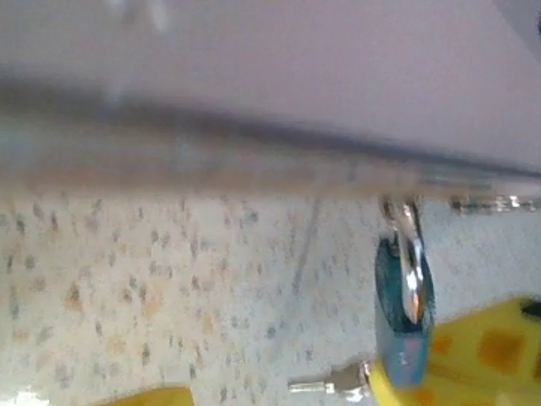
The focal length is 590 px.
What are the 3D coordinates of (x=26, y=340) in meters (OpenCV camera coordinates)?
(-0.046, 0.026, 0.115)

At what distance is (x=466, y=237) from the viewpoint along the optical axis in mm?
293

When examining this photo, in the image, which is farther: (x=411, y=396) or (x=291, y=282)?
(x=291, y=282)

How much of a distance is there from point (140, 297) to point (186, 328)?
0.02 m

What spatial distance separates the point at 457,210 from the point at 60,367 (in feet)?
0.66

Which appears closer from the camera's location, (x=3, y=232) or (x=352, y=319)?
(x=3, y=232)

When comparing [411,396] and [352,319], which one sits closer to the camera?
[411,396]

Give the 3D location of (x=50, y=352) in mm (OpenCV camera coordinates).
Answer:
(-43, 29, 119)

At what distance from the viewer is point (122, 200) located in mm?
127

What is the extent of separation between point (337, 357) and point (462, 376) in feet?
0.25

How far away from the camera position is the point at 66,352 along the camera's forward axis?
0.399 feet

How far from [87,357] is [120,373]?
0.01 m

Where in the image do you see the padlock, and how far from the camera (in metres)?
[396,306], 0.114 metres

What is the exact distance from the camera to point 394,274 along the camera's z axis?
11.3 cm

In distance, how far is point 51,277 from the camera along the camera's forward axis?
0.12 metres

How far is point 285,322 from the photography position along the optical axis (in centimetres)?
17.8

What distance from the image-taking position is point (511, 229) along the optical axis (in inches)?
14.00

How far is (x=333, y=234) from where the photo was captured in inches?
7.61
